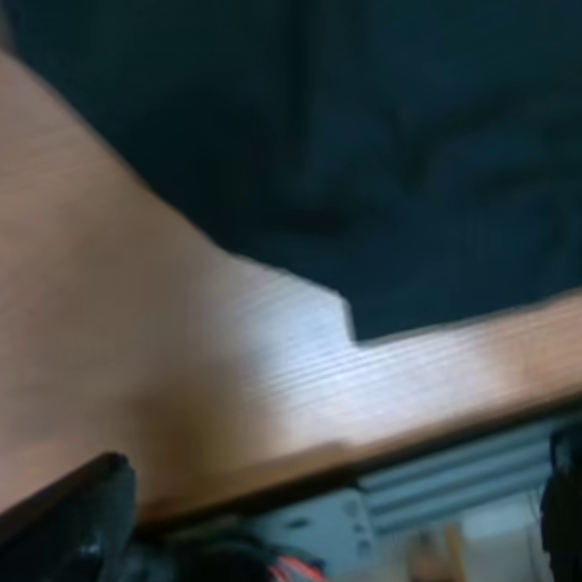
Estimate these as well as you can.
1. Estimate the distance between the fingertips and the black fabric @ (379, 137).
Approximately 208 millimetres.
